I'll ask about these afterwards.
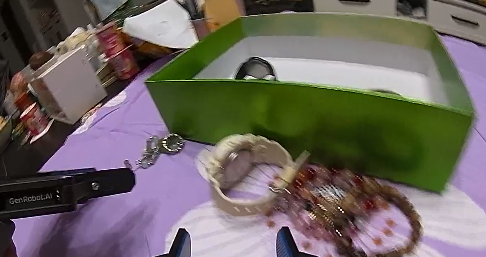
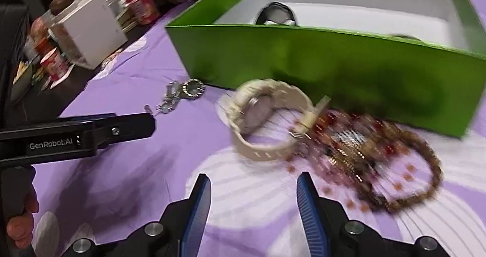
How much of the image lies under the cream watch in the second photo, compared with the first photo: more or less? more
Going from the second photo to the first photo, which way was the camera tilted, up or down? up
